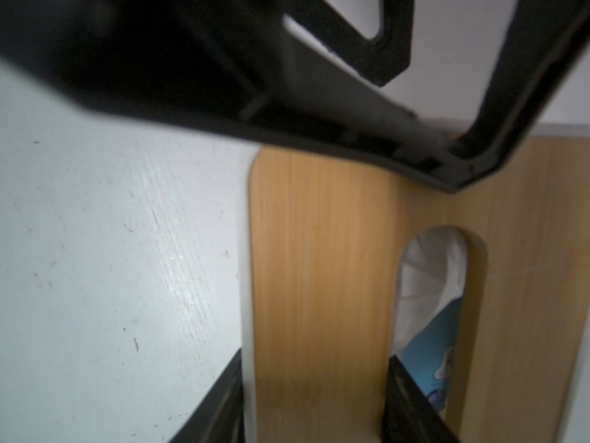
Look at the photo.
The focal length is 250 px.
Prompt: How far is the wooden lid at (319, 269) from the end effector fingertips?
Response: About 43 millimeters

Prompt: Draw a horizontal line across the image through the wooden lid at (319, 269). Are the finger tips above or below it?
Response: Below

